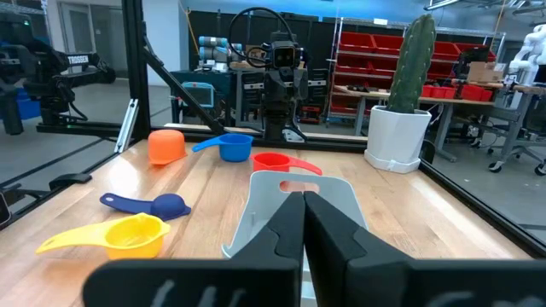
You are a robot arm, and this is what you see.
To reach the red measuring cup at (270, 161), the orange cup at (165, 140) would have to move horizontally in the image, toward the right.
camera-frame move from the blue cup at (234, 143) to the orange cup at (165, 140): 15 centimetres to the left, 1 centimetre up and 1 centimetre back
